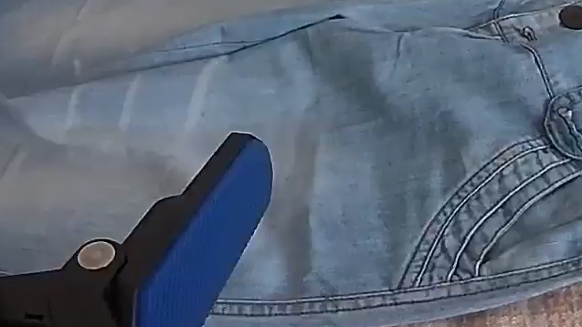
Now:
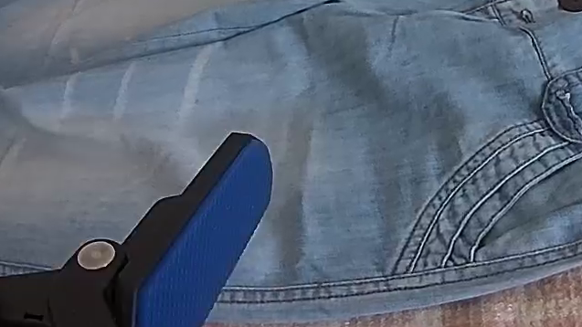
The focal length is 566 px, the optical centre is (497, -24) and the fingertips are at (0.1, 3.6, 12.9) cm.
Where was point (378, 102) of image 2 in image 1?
[384, 118]
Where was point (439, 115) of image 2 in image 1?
[443, 131]
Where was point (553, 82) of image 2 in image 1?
[555, 100]
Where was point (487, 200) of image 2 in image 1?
[491, 216]
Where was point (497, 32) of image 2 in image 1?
[500, 49]
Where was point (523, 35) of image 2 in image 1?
[525, 52]
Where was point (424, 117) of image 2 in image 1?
[429, 133]
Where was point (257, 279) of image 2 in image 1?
[265, 292]
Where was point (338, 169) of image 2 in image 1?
[345, 184]
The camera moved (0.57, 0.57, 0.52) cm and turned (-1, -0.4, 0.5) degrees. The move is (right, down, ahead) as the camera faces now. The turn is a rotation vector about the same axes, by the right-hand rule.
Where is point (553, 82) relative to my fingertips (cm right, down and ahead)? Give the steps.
Match in image 1: (555, 100)
Lens distortion: small
With the camera's turn undone = (555, 100) rotated by (1, 0.4, -0.5) degrees = (560, 89)
Disparity in x = 560 - 553 = 7 px, too small to triangulate
Depth by eye ≈ 35.4 cm
Right of the camera ≈ 3.5 cm
Down from the camera ≈ 6.8 cm
From the fingertips = (right, down, depth) - fingertips = (3.5, 6.8, 35.4) - (0.1, 3.6, 12.9) = (3.4, 3.2, 22.5) cm
Between the fingers? no
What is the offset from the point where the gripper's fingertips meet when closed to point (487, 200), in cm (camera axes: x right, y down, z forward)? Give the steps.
Match in image 1: (491, 216)
Lens distortion: too large to triangulate
Depth by eye ≈ 29.0 cm
Right of the camera ≈ -0.6 cm
Down from the camera ≈ 12.2 cm
From the fingertips = (right, down, depth) - fingertips = (-0.6, 12.2, 29.0) - (0.1, 3.6, 12.9) = (-0.7, 8.6, 16.1) cm
Between the fingers? no
